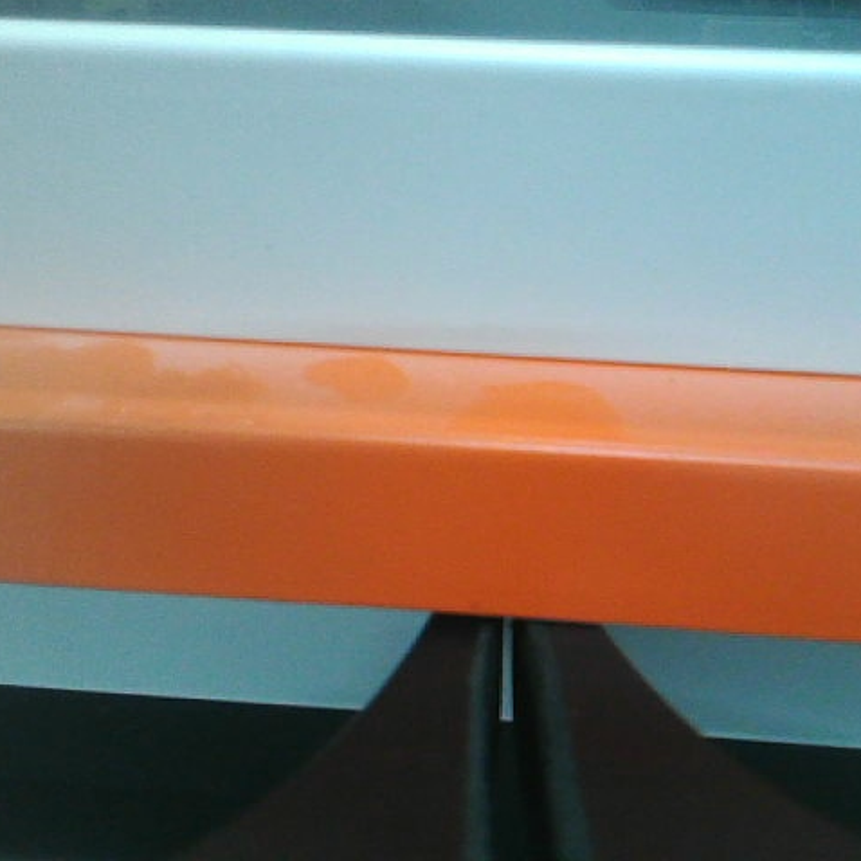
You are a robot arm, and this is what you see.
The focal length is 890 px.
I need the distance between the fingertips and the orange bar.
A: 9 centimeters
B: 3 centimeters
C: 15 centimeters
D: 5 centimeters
B: 3 centimeters
